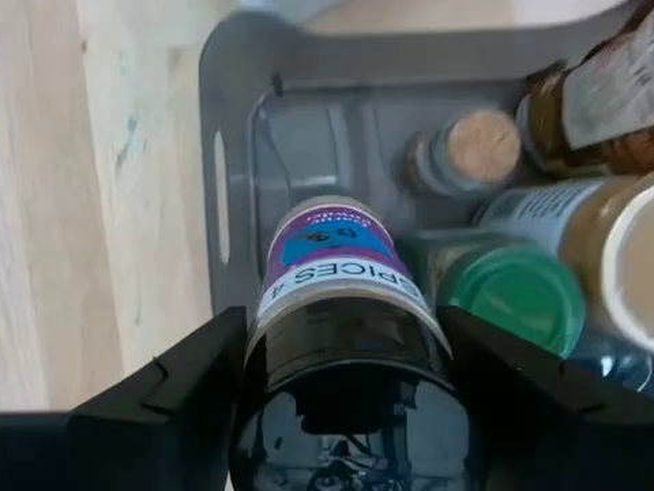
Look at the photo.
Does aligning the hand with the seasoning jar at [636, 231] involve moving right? Yes
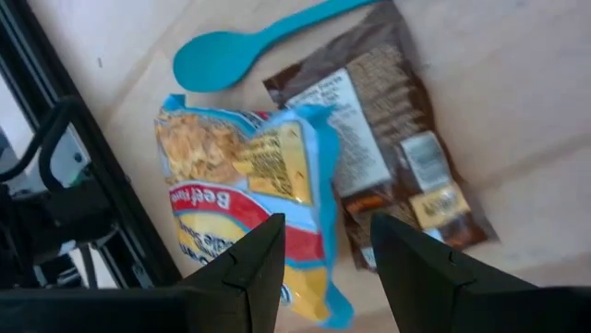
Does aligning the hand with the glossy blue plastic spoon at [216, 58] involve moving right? No
